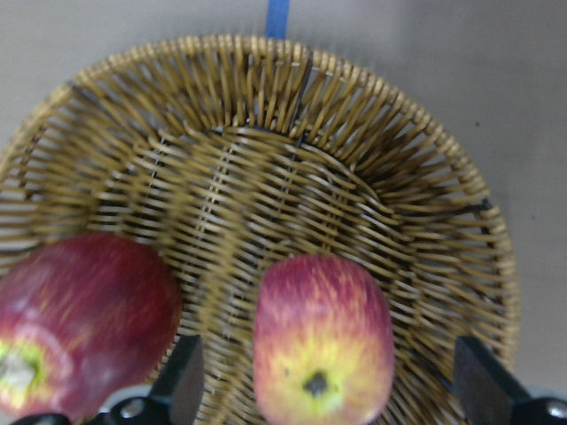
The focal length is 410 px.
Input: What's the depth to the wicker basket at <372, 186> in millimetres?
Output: 220 mm.
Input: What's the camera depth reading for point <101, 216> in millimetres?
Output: 239 mm.
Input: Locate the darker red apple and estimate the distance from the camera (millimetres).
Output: <81, 323>, 168 mm
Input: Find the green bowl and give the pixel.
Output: This image doesn't seem to have a green bowl in it.
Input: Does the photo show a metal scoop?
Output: No.
